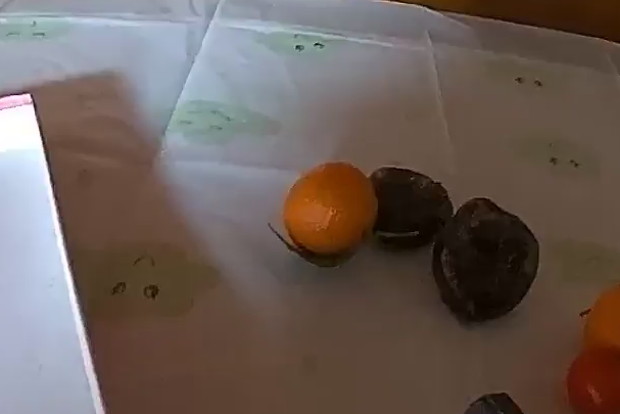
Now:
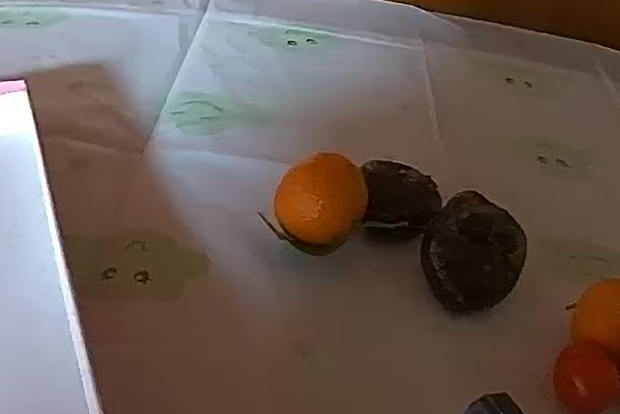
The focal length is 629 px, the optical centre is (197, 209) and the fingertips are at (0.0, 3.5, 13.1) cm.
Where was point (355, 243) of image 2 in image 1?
[366, 253]
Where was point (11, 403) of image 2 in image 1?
out of view
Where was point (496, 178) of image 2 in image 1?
[506, 182]
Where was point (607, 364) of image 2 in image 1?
out of view
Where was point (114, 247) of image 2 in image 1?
[123, 262]
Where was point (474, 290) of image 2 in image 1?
[485, 299]
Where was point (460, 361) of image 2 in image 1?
[471, 371]
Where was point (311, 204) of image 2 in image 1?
[320, 215]
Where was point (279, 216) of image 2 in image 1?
[288, 226]
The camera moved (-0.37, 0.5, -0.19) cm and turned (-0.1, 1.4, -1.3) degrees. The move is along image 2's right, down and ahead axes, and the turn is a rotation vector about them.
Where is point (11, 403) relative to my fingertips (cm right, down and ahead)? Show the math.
Same point in image 1: out of view, so can't triangulate
Estimated depth ≈ 21.1 cm
Right of the camera ≈ -6.7 cm
Down from the camera ≈ 6.9 cm
Offset = (right, down, depth) - fingertips = (-6.7, 6.9, 21.1) - (0.0, 3.5, 13.1) = (-6.7, 3.4, 8.0) cm
Is that point where the fingertips would close? no
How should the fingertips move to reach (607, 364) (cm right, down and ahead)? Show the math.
Same point in image 1: out of view, so can't triangulate
Estimated depth ≈ 20.3 cm
Right of the camera ≈ 16.1 cm
Down from the camera ≈ 6.1 cm
Offset = (right, down, depth) - fingertips = (16.1, 6.1, 20.3) - (0.0, 3.5, 13.1) = (16.1, 2.6, 7.2) cm
Is that point where the fingertips would close? no
